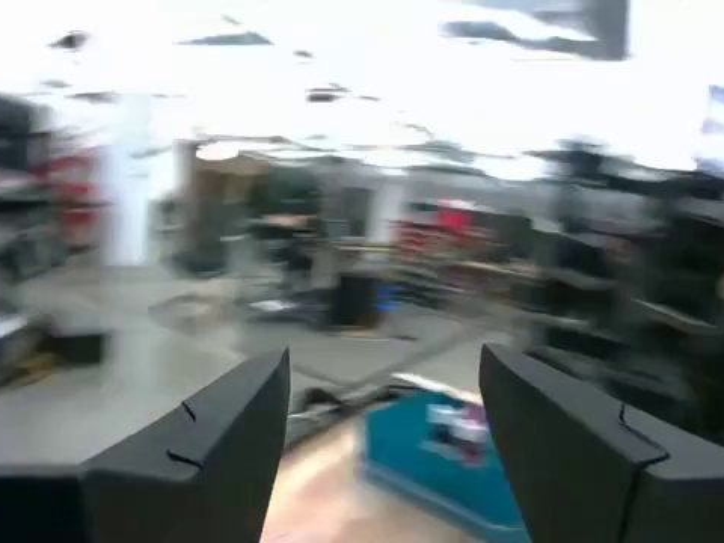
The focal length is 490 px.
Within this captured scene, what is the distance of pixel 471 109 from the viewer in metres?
4.421

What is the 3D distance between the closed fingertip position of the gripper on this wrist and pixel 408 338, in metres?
4.687

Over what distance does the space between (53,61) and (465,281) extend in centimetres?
398.9

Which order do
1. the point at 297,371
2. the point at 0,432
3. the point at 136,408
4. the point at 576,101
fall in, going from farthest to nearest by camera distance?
the point at 576,101, the point at 297,371, the point at 136,408, the point at 0,432

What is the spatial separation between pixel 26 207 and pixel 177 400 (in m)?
1.419

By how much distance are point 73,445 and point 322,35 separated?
3.807 meters

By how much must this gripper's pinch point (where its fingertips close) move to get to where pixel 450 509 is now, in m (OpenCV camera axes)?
(0.083, 0.221, 0.385)

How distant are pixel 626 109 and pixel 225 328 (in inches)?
150.41

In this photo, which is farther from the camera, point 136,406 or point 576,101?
point 576,101

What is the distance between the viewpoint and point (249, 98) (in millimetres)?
4423

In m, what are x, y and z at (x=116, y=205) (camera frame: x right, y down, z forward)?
(-2.276, -0.609, 4.442)

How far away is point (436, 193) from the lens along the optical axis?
4.636m

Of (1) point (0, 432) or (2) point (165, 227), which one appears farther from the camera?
(2) point (165, 227)

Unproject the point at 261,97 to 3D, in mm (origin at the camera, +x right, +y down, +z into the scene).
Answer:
(-917, -1590, 4430)

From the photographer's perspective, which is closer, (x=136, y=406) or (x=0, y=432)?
(x=0, y=432)

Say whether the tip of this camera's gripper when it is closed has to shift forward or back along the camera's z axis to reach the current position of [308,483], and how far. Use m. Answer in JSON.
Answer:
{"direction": "forward", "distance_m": 0.418}

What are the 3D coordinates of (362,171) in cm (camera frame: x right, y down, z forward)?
(0.4, -94.5, 461.8)

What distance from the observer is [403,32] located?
4.365 m

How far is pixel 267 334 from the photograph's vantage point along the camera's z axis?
13.790 ft

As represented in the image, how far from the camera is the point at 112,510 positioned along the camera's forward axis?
0.038 m

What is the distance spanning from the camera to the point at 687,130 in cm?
397.8

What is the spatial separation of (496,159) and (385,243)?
1271mm

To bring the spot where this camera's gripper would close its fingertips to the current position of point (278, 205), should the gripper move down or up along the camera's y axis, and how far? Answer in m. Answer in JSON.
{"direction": "up", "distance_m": 0.637}

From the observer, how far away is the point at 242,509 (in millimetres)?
71

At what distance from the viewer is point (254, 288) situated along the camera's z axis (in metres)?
4.675

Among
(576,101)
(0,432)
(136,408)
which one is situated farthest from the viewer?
(576,101)

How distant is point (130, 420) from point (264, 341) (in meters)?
1.722
